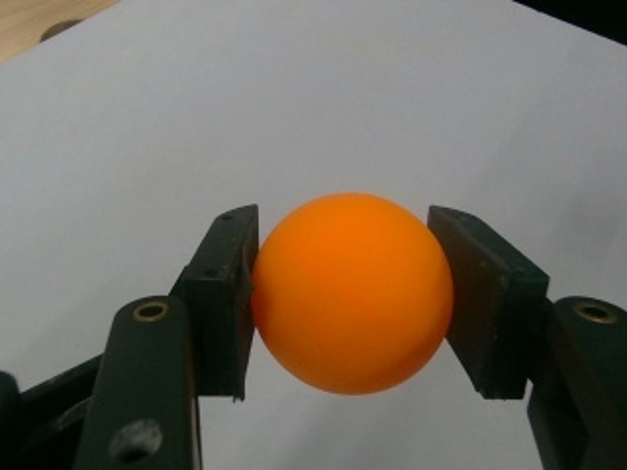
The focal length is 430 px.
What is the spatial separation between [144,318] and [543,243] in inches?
8.64

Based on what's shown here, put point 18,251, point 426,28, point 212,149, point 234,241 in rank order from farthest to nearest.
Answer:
point 426,28 > point 212,149 > point 18,251 > point 234,241

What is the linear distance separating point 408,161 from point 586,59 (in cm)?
18.3

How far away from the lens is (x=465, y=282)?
0.09 m

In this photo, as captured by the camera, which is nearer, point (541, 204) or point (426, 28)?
point (541, 204)

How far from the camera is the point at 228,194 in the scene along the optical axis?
227mm

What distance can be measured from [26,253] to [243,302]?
169 mm

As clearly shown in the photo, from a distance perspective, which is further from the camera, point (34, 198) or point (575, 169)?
point (575, 169)

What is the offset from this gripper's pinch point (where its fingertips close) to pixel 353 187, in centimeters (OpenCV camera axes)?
(1.6, -2.9, 12.6)

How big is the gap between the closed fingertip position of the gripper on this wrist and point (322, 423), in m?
0.10

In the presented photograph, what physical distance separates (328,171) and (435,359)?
0.12 meters

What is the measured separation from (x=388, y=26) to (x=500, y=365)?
302 mm

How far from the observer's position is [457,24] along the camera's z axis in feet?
1.08

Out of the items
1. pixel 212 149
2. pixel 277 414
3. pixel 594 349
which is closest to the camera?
pixel 594 349

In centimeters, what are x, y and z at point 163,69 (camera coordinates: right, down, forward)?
(-9.9, -10.9, 27.5)

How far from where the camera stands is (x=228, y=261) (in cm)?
8.1

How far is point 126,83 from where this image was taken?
266 mm

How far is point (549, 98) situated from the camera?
0.29 meters

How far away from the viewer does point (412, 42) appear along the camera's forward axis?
313 mm

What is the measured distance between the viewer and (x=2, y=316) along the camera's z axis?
0.18 meters

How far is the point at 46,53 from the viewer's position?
0.900 feet

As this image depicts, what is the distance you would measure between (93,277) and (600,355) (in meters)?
0.20

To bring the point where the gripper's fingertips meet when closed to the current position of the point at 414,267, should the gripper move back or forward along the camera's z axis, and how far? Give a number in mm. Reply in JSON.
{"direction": "back", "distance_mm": 27}

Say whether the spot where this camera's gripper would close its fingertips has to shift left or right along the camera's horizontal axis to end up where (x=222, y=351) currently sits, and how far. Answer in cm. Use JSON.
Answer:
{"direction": "left", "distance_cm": 2.3}

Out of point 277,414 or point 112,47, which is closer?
point 277,414

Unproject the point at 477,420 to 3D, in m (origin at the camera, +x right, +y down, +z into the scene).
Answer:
(0.068, 0.077, 0.179)

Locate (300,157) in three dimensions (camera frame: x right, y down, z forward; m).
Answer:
(-0.008, -0.045, 0.246)
